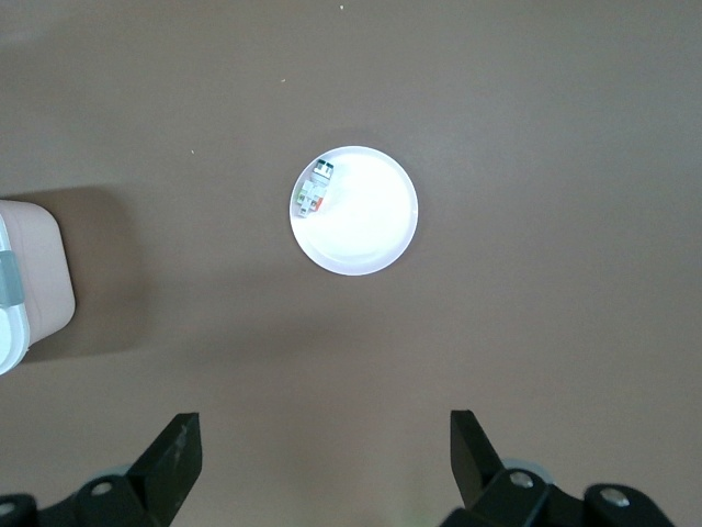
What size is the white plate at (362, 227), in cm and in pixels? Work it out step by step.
Physical size ≈ 18.5 cm
Edges: (353, 146), (353, 275)
Size in pixels = 275 − 146 = 129 px
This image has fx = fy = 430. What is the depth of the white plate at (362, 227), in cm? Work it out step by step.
Depth = focal length × physical size ÷ size in pixels = 430 × 18.5 ÷ 129 = 61.7 cm
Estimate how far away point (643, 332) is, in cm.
64.3
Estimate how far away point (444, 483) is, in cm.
68.3
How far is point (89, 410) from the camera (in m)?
0.68
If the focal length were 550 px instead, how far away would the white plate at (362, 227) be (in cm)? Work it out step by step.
Depth = focal length × physical size ÷ size in pixels = 550 × 18.5 ÷ 129 = 78.9 cm
